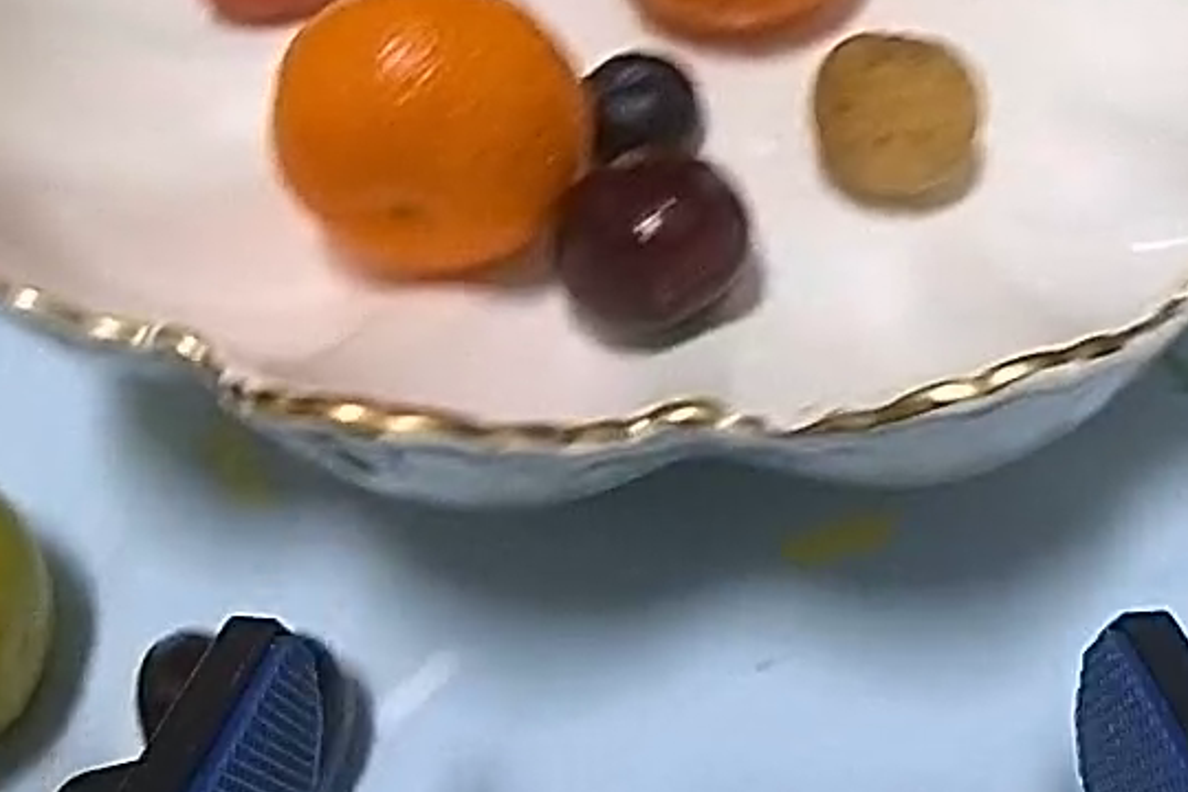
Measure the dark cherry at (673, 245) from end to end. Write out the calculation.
Physical size ~ 2.8 cm
Edge pixels: (557, 245), (749, 245)
Size in pixels = 749 - 557 = 192 px
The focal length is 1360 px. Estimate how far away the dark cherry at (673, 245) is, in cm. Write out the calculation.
Depth = focal length * physical size / size in pixels = 1360 * 2.8 / 192 = 19.8 cm
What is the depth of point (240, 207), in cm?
22.2
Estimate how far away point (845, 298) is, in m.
0.206
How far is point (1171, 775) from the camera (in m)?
0.094
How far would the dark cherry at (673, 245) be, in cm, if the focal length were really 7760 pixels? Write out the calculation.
Depth = focal length * physical size / size in pixels = 7760 * 2.8 / 192 = 113.2 cm
